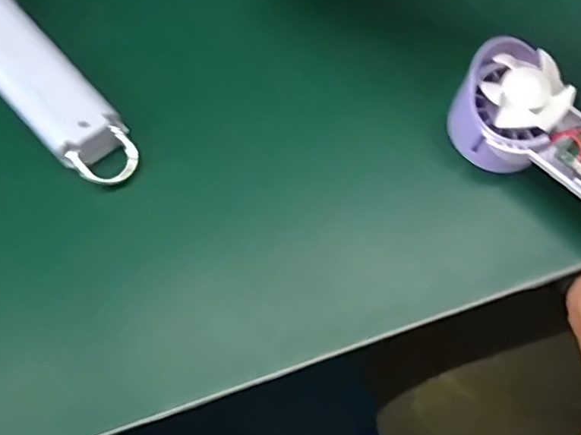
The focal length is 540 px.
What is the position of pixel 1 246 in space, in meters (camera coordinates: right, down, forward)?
(-0.253, 0.025, 0.486)

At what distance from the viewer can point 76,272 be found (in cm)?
52.0

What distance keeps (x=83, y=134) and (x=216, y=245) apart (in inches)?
11.14

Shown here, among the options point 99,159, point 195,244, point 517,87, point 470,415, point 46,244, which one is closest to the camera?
point 517,87

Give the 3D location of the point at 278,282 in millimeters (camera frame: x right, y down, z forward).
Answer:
(-13, 71, 595)

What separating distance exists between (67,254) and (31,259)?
31mm

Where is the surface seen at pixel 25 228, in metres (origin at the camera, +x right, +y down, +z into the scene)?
(-0.238, 0.010, 0.499)

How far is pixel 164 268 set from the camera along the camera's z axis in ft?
1.850

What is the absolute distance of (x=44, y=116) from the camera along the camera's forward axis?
1.039 ft

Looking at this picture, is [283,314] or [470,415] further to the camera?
[283,314]

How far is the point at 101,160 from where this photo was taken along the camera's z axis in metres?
0.329

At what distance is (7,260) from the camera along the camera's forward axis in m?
0.487

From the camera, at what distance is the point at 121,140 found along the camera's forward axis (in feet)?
1.084

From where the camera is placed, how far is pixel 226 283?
585mm

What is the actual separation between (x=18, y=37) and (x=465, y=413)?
0.399 meters

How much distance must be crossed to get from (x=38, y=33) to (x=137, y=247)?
0.851 ft

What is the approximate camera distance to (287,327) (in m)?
0.589

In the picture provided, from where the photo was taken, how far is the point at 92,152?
32.7cm

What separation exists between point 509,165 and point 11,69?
0.296 metres

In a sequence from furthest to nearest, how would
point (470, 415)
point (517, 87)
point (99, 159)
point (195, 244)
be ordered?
1. point (195, 244)
2. point (470, 415)
3. point (99, 159)
4. point (517, 87)

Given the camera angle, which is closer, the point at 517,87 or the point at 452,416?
the point at 517,87

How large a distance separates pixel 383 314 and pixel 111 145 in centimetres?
37.4

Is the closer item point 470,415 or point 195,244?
point 470,415
